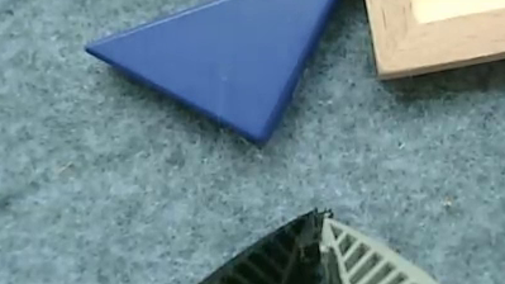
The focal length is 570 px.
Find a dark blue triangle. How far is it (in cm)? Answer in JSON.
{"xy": [229, 56], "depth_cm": 12.8}
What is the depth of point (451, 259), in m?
0.13
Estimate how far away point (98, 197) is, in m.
0.14
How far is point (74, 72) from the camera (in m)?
0.14
